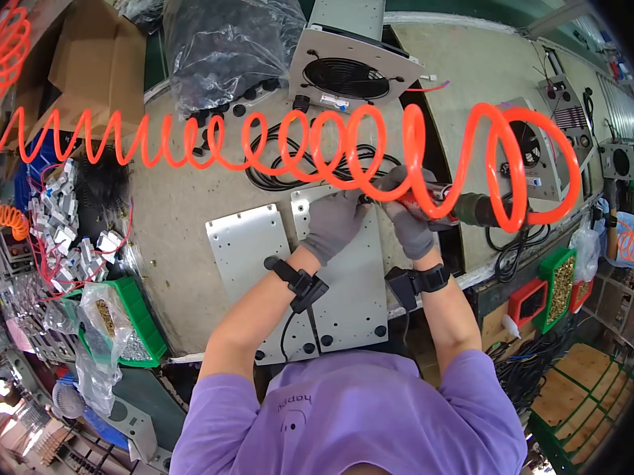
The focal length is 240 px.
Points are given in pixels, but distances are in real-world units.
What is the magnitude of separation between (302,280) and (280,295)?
4.0 centimetres

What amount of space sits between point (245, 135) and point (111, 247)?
0.471 metres

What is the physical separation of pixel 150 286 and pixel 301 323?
0.379 meters

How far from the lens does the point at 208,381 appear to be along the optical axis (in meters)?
0.231

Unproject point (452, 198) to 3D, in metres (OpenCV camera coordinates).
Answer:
(0.104, -0.029, 0.164)

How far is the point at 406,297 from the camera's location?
342 millimetres

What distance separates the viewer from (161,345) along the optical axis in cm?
49.1

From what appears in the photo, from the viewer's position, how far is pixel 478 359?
25.0cm

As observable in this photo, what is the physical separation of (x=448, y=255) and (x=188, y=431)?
2.871 feet

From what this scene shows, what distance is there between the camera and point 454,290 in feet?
1.028

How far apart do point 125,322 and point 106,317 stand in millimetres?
85

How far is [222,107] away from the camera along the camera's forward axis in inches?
15.48

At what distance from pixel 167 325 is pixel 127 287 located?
5.62 inches

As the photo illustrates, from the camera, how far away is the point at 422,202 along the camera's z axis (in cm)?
14.0

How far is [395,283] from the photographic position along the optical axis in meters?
0.334

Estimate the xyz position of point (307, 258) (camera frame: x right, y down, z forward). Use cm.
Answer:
(-1.4, 3.2, 37.0)

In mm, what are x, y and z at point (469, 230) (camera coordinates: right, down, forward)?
(353, -15, 485)

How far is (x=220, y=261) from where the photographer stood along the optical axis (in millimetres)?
447
